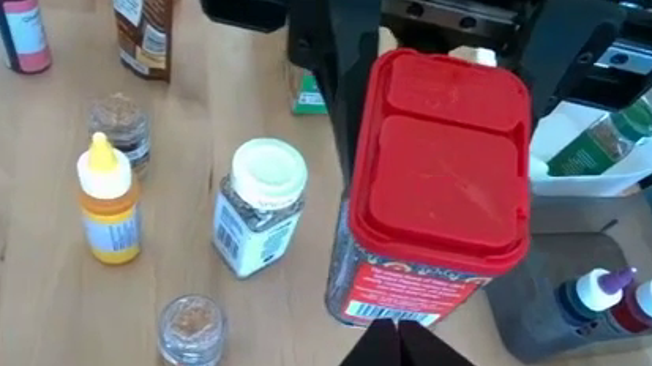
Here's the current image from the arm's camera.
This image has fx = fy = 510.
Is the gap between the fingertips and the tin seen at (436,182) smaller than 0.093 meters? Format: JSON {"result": true}
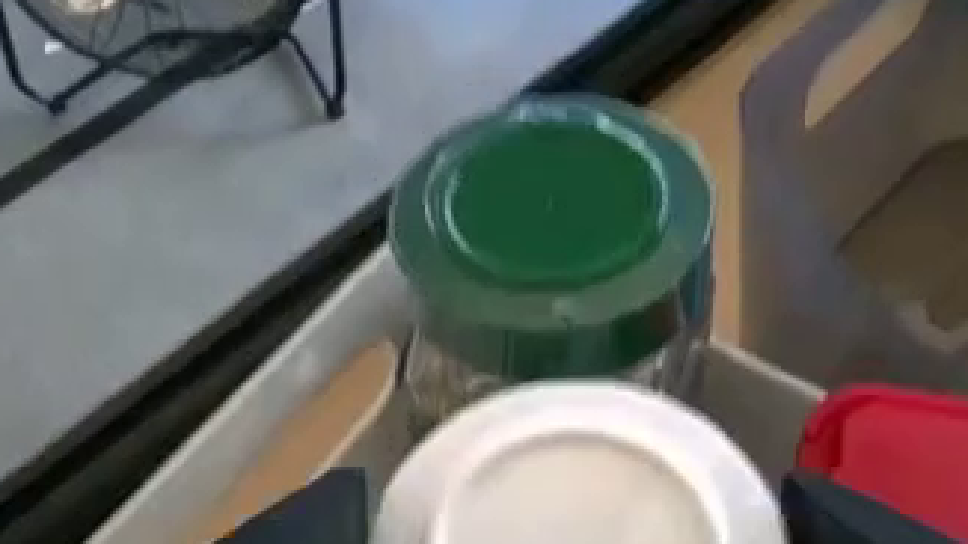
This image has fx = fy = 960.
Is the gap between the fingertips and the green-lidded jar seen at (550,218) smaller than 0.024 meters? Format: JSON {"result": false}
